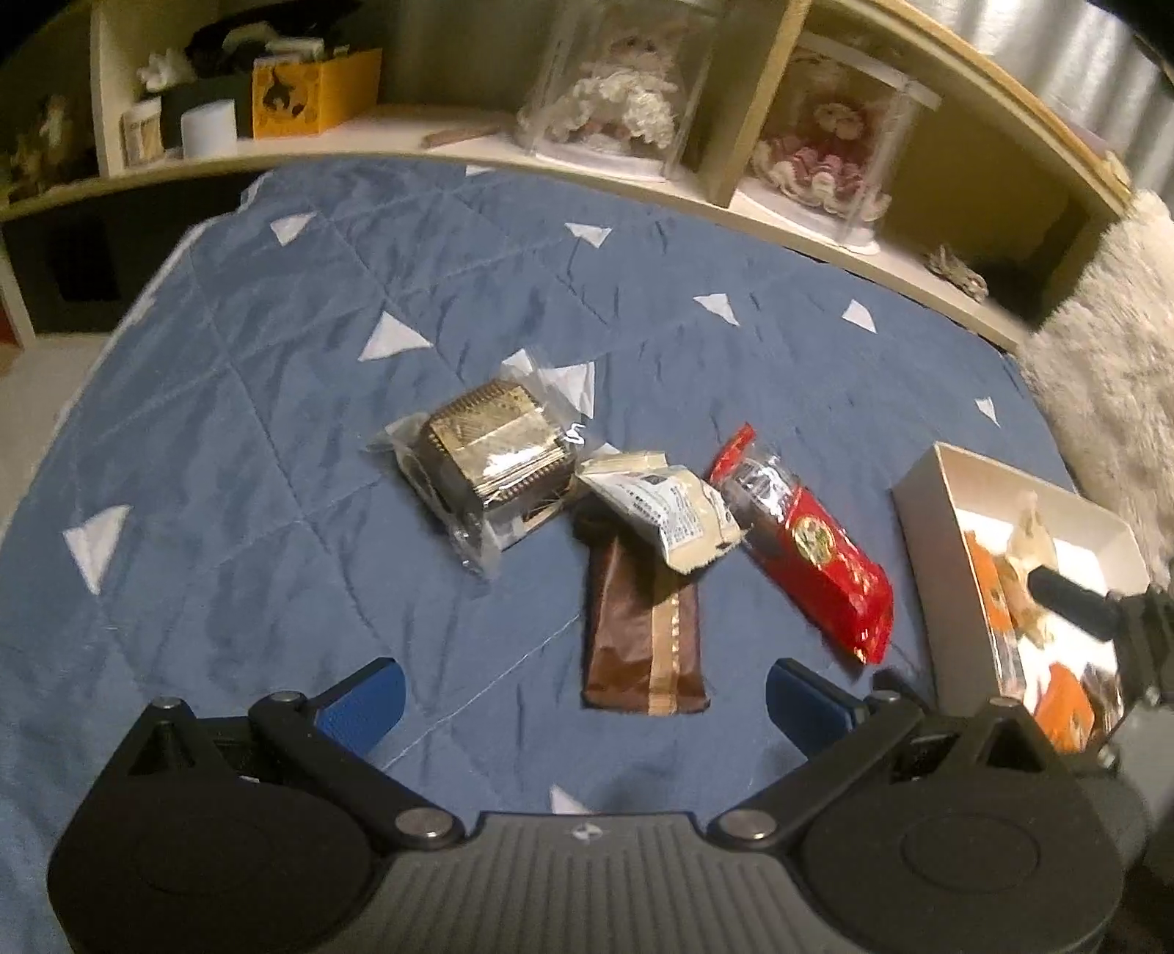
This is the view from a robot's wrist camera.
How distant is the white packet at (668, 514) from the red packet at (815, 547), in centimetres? 8.4 cm
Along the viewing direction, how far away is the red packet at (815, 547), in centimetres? 24.7 cm
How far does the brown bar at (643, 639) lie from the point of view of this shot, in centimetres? 22.1 cm
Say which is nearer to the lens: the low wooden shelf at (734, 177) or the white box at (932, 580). The white box
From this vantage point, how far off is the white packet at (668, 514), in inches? 8.6 in
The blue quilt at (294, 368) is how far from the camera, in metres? 0.241 m
